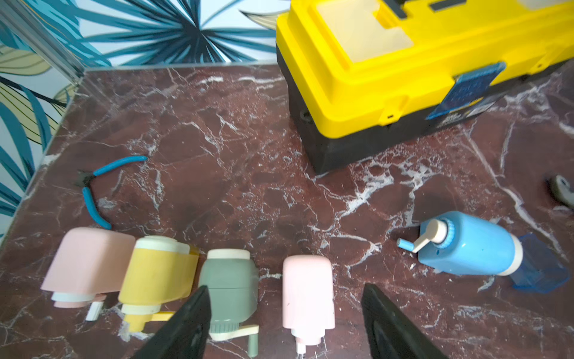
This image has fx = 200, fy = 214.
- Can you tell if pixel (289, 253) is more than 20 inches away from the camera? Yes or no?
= no
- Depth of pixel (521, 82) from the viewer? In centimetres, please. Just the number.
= 26.7
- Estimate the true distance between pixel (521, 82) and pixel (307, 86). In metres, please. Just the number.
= 0.297
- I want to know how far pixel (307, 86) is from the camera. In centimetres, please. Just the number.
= 21.4
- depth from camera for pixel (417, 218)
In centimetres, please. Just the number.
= 31.3
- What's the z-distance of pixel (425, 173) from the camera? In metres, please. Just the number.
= 0.340
